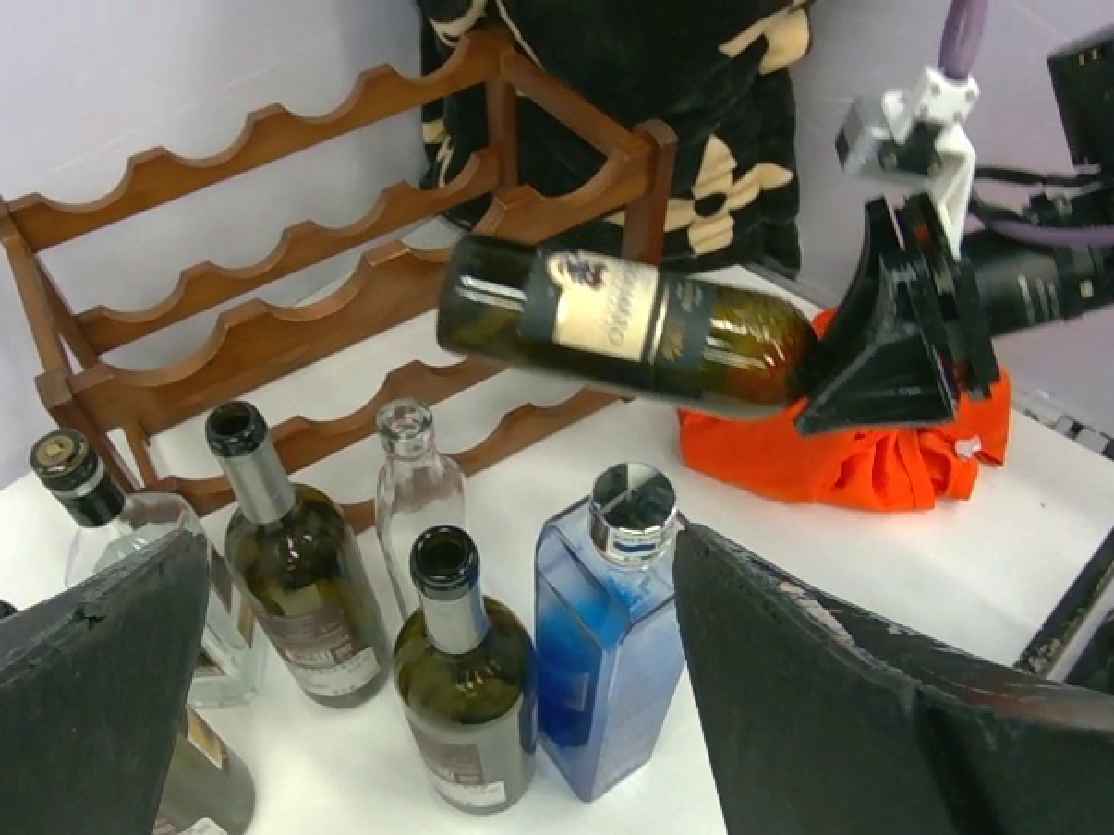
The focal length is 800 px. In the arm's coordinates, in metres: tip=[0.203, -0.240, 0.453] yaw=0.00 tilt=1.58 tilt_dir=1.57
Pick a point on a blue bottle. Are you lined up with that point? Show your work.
Blue bottle: at (606, 632)
Where the gripper would land if lowered straight down: below the picture
Gap right in the picture: about 0.054 m
Gap up in the picture: about 0.074 m
Picture right, in the arm's axes = (cos(yaw), sin(yaw)) = (cos(0.00), sin(0.00)) = (1.000, 0.000)
Picture up, in the arm's axes = (-sin(yaw), cos(yaw)) = (0.000, 1.000)
Move = gap right * picture right + gap up * picture up = 0.054 * (1.000, 0.000) + 0.074 * (0.000, 1.000) = (0.054, 0.074) m
New position = tip + move = (0.203, -0.240) + (0.054, 0.074) = (0.257, -0.166) m
Distance to move = sqrt(0.054^2 + 0.074^2) = 0.092 m
Lined up (within 0.02 m)? 0.092 >= 0.02, so no
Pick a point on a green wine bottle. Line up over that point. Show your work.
Green wine bottle: at (466, 647)
Where the gripper would land if lowered straight down: below the picture
Gap right in the picture: about -0.007 m
Gap up in the picture: about 0.084 m
Picture right, in the arm's axes = (cos(yaw), sin(yaw)) = (cos(0.00), sin(0.00)) = (1.000, 0.000)
Picture up, in the arm's axes = (-sin(yaw), cos(yaw)) = (0.000, 1.000)
Move = gap right * picture right + gap up * picture up = -0.007 * (1.000, 0.000) + 0.084 * (0.000, 1.000) = (-0.007, 0.084) m
New position = tip + move = (0.203, -0.240) + (-0.007, 0.084) = (0.196, -0.156) m
Distance to move = sqrt((-0.007)^2 + 0.084^2) = 0.084 m
Lined up before the move (within 0.02 m)? 0.084 >= 0.02, so no
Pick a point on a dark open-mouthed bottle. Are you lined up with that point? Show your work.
Dark open-mouthed bottle: at (678, 340)
Where the gripper would land if lowered straight down: below the picture
Gap right in the picture: about 0.114 m
Gap up in the picture: about 0.236 m
Picture right, in the arm's axes = (cos(yaw), sin(yaw)) = (cos(0.00), sin(0.00)) = (1.000, 0.000)
Picture up, in the arm's axes = (-sin(yaw), cos(yaw)) = (0.000, 1.000)
Move = gap right * picture right + gap up * picture up = 0.114 * (1.000, 0.000) + 0.236 * (0.000, 1.000) = (0.114, 0.236) m
New position = tip + move = (0.203, -0.240) + (0.114, 0.236) = (0.317, -0.004) m
Distance to move = sqrt(0.114^2 + 0.236^2) = 0.262 m
Lined up (within 0.02 m)? 0.262 >= 0.02, so no
